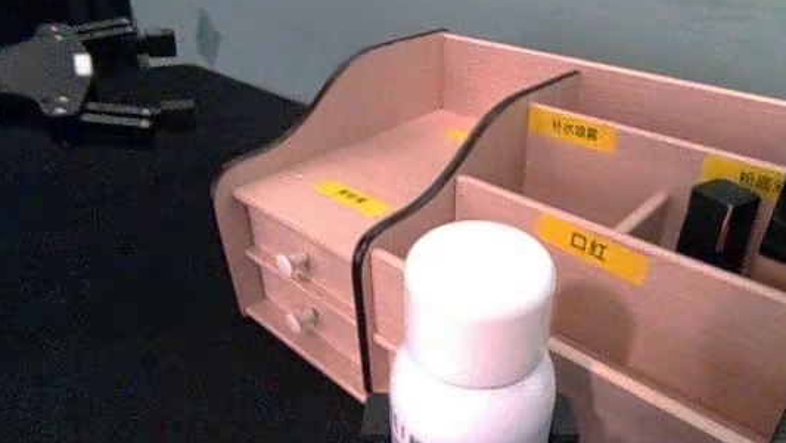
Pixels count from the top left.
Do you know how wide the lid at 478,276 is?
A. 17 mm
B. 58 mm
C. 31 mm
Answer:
C. 31 mm
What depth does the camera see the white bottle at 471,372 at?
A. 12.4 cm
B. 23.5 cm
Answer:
A. 12.4 cm
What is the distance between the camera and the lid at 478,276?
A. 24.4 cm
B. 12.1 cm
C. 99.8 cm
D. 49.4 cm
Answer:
B. 12.1 cm
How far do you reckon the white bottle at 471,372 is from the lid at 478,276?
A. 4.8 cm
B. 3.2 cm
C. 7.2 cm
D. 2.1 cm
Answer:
D. 2.1 cm
